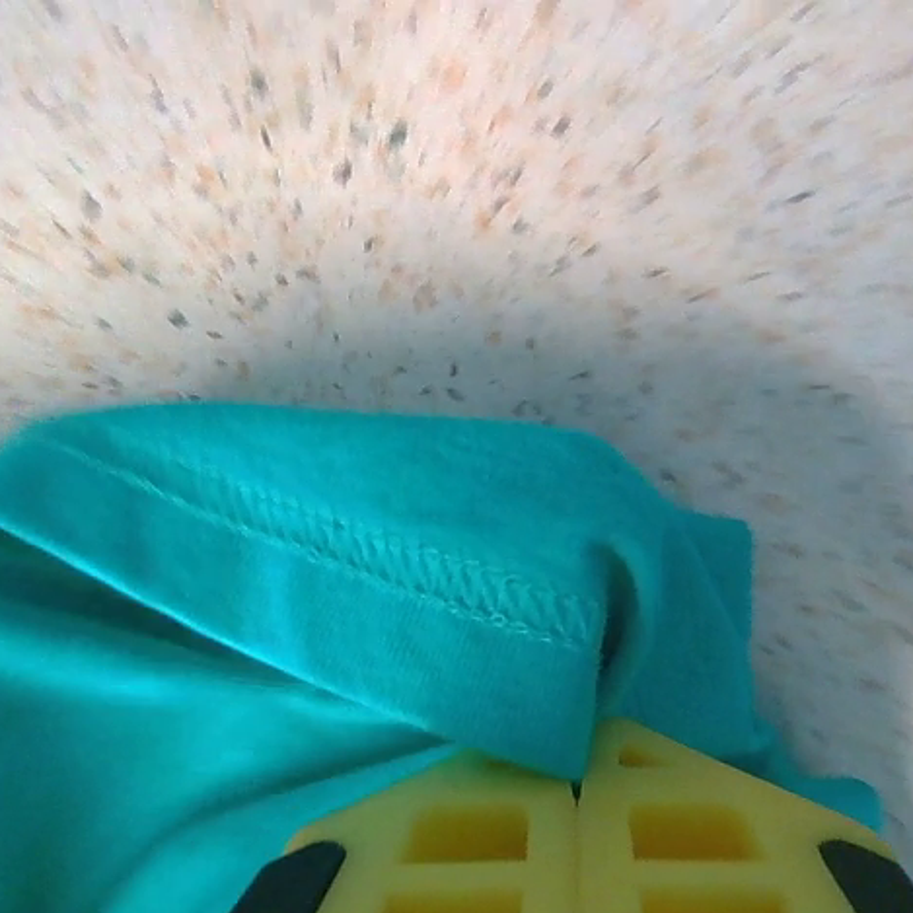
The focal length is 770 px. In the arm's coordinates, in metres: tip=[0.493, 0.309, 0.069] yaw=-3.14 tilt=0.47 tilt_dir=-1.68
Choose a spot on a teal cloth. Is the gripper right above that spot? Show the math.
Teal cloth: pixel (224, 618)
Where the gripper would land: (563, 663)
Error right in the picture ≈ -0.046 m
Error up in the picture ≈ 0.016 m
Picture right, in the arm's axes = (cos(yaw), sin(yaw)) = (cos(-3.14), sin(-3.14)) = (-1.000, -0.002)
Picture up, in the arm's axes = (-sin(yaw), cos(yaw)) = (0.002, -1.000)
Move = error right × picture right + error up × picture up = -0.046 × (-1.000, -0.002) + 0.016 × (0.002, -1.000) = (0.046, -0.016) m
Goal = tip + move = (0.493, 0.309) + (0.046, -0.016) = (0.539, 0.293) m
Length of the move = √(0.046² + (-0.016)²) = 0.049 m
Lined up (within 0.02 m)? 0.049 ≥ 0.02, so no
